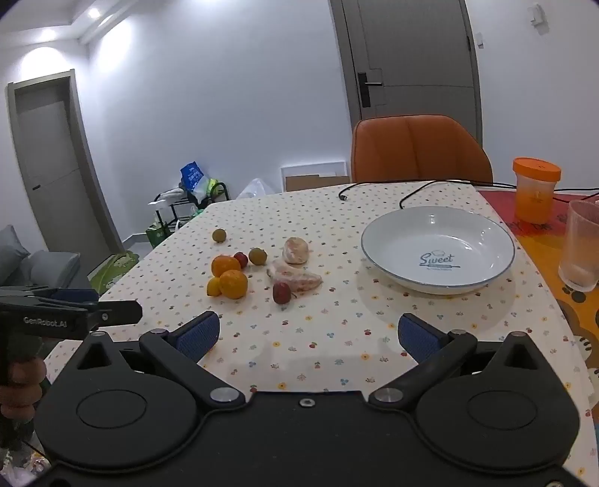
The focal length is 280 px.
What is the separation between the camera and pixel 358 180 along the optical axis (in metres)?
0.712

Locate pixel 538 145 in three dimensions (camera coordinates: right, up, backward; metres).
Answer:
(1.019, 0.453, -0.855)

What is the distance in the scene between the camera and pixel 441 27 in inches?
47.28

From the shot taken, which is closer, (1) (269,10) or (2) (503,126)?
(2) (503,126)

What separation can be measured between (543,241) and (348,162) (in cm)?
158.3

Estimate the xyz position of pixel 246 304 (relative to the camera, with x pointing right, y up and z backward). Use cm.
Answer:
(-7.8, -7.1, -34.7)

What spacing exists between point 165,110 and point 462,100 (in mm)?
2208

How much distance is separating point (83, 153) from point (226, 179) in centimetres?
159.3

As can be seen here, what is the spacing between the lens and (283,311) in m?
0.325

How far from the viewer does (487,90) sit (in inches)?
49.02

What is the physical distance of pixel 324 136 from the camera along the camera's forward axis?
1.766m

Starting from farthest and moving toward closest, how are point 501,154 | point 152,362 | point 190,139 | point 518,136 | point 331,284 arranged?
1. point 190,139
2. point 501,154
3. point 518,136
4. point 331,284
5. point 152,362

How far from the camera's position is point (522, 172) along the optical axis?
1.230 feet

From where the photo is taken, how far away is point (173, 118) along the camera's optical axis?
188.7 centimetres

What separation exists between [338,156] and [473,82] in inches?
42.39

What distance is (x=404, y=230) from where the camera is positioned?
0.410m

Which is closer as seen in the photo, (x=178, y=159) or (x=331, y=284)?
(x=331, y=284)

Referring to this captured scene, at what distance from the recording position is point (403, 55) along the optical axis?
1.375 meters

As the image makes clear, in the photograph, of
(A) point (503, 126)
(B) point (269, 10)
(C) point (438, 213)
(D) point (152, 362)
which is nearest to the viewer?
(D) point (152, 362)

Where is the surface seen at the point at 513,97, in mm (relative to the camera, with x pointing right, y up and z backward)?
(1029, 755, -963)

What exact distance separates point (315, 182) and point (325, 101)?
0.564 metres

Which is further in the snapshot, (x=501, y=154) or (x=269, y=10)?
(x=269, y=10)

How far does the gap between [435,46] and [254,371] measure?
6.355 ft
